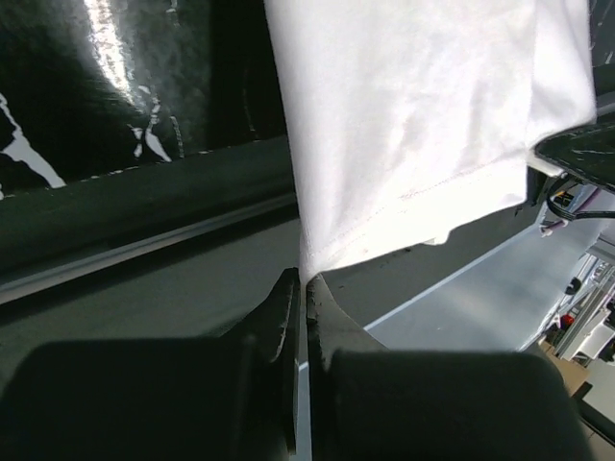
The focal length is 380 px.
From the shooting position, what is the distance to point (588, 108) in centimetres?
22.0

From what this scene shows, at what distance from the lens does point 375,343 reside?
0.08m

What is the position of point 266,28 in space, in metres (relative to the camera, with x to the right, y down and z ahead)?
(-0.015, -0.072, 0.130)

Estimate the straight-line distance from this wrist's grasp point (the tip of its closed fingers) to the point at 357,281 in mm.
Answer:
102

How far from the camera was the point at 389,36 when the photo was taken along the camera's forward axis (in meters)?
0.12

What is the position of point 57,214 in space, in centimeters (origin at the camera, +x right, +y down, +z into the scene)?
(-8.1, -0.6, 12.0)

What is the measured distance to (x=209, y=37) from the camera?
0.12m

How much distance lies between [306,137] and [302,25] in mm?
31

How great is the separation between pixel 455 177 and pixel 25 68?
15.1 cm

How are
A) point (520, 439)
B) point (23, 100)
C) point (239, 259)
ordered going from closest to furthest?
point (520, 439)
point (23, 100)
point (239, 259)

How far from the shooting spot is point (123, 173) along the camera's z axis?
12.6 cm

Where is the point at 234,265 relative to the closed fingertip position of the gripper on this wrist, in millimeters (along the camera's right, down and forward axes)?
(-33, -5, 26)

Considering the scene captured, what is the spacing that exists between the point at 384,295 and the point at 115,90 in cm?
22.1

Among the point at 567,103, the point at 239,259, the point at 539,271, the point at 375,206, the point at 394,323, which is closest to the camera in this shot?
the point at 375,206

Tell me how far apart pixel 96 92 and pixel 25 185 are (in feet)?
0.12

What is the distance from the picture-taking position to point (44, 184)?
11.3 centimetres

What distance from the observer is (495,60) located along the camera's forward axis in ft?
0.52

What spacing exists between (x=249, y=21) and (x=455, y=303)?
346 millimetres

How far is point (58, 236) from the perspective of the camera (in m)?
0.12

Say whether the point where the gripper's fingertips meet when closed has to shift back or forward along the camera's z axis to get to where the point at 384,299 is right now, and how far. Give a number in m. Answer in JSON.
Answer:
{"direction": "forward", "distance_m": 0.132}

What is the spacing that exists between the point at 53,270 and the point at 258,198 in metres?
0.08

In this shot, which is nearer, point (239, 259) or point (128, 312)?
point (128, 312)

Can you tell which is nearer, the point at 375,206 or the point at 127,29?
the point at 127,29

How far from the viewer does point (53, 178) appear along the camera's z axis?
0.11 meters

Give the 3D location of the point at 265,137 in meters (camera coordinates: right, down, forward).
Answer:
(-0.018, -0.039, 0.153)

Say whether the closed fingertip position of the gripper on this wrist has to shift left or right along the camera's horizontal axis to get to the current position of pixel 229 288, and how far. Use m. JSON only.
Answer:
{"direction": "left", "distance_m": 0.036}
